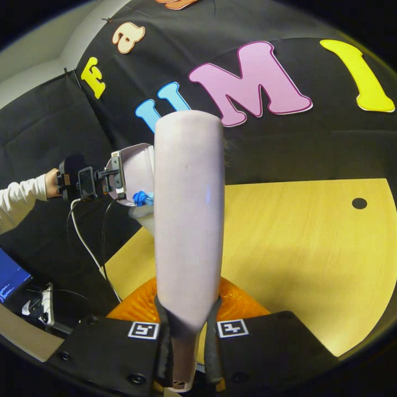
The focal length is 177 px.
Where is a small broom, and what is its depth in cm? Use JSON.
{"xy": [188, 215], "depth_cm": 8.3}
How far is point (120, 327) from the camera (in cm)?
5.6
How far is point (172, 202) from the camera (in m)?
0.08
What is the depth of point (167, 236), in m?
0.09
